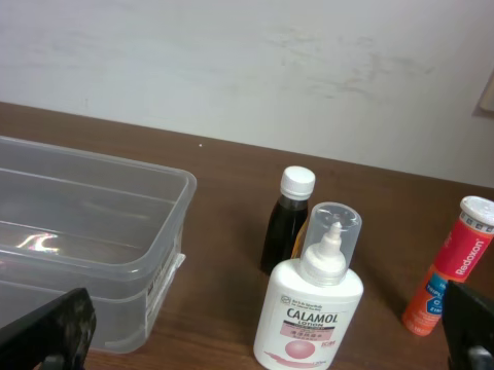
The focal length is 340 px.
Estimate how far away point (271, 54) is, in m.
0.558
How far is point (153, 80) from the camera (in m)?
0.598
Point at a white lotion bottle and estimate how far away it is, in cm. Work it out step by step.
Location: (315, 287)
Edge pixels: (271, 278), (360, 300)
Size in the image = √((360 - 271)² + (300 - 278)²) = 92 px
Actual size ≈ 6.1 cm
Depth = focal length · actual size / size in the image = 340 · 6.1 / 92 = 22.5 cm
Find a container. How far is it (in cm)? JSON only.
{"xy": [57, 219], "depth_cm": 34.6}
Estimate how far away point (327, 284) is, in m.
0.211
